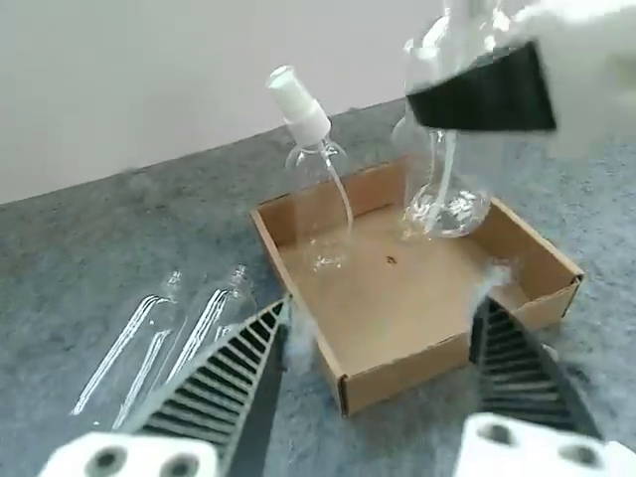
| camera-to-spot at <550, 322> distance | 0.272 metres |
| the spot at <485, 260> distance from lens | 0.316 metres |
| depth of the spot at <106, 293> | 0.332 metres |
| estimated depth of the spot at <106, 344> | 0.300 metres |
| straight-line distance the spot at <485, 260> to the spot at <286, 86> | 0.183 metres |
